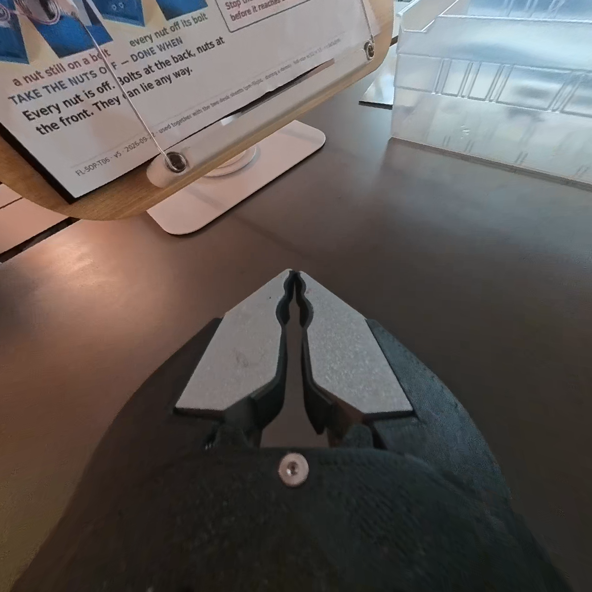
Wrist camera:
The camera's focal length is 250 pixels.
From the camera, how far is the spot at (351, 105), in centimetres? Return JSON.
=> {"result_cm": 34.7}
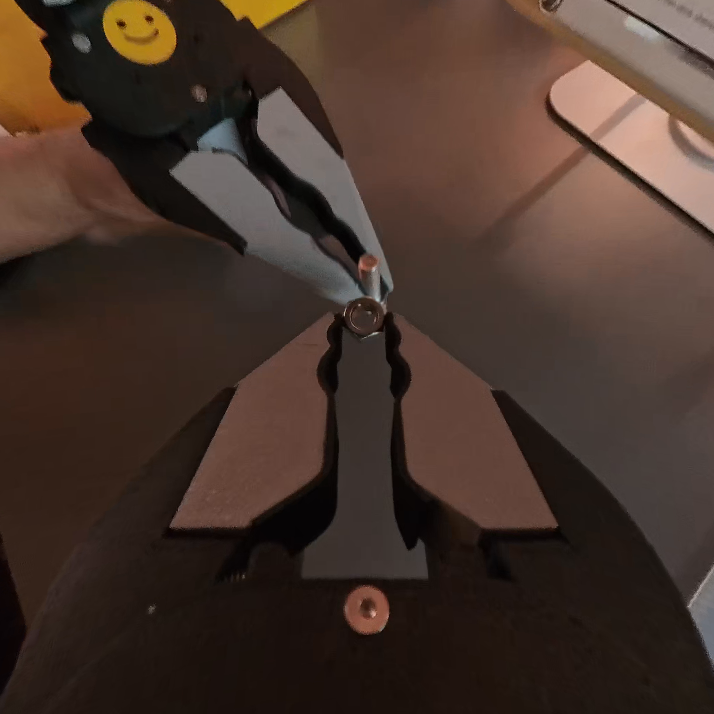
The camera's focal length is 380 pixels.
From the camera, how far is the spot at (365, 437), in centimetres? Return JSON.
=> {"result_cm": 21.6}
